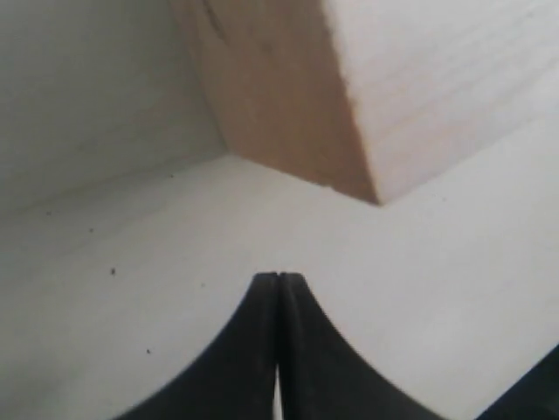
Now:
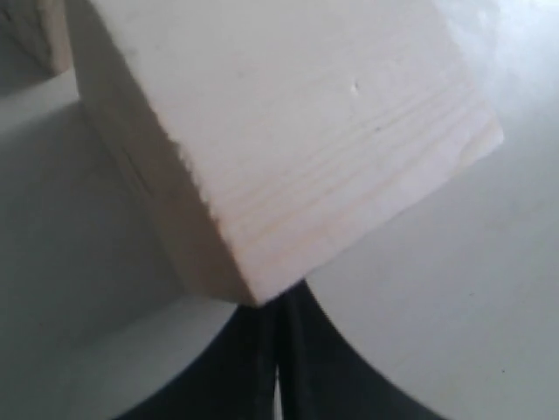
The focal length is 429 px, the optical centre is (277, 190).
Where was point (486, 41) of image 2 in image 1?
out of view
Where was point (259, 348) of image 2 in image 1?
on the gripper
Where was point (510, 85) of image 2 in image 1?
out of view
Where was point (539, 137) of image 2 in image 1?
out of view
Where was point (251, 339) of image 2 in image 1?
on the gripper
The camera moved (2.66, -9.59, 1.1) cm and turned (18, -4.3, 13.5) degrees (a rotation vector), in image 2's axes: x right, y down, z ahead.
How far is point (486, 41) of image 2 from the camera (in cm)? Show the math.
In image 1: out of view, so can't triangulate
Depth ≈ 22.9 cm
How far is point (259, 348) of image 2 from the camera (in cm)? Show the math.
In image 1: it moves with the camera, so can't triangulate
Depth ≈ 7.9 cm
